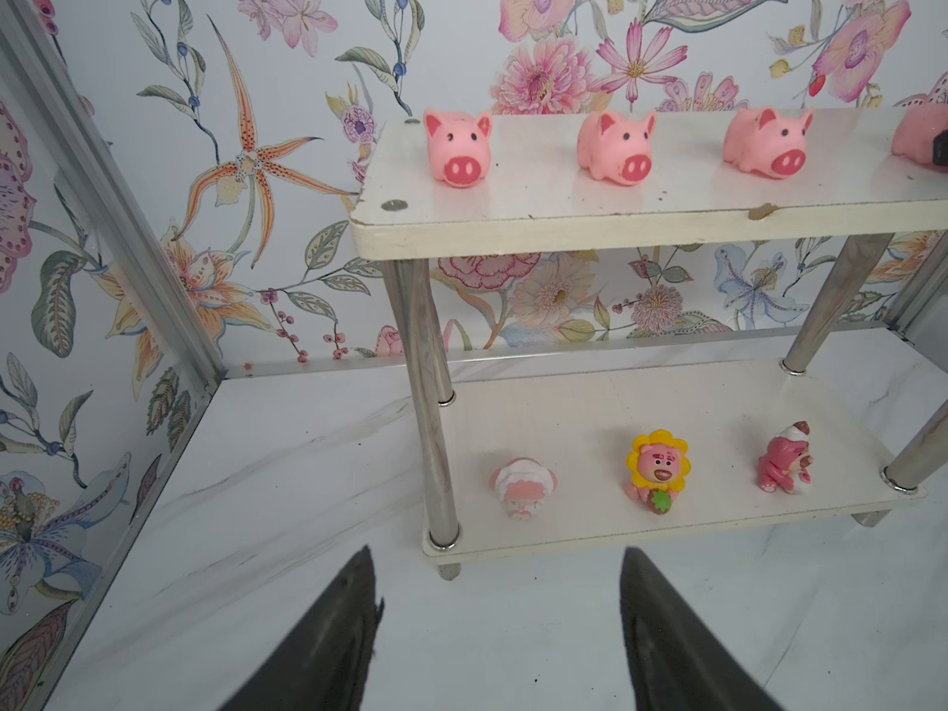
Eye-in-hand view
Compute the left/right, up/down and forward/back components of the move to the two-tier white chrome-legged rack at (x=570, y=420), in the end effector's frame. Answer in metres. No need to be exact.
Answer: 0.08 to the right; 0.19 down; 0.31 forward
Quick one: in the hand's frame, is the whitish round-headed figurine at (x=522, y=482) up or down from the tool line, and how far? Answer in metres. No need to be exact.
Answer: 0.16 down
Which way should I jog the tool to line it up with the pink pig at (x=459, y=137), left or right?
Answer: left
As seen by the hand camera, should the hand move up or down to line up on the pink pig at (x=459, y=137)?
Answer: up
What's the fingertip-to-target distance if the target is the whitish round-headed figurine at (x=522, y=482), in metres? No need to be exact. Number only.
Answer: 0.25
